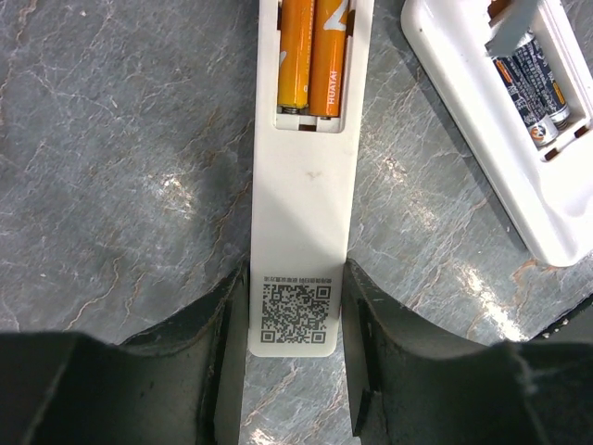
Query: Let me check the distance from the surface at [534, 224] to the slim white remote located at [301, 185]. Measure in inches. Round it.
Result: 4 inches
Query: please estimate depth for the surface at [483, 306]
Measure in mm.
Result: 175 millimeters
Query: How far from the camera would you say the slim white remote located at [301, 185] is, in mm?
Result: 123 millimeters
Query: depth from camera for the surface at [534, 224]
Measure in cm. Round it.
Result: 15 centimeters
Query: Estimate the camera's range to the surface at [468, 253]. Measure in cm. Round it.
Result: 17 centimeters
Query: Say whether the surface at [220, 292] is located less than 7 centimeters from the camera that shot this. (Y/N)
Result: N
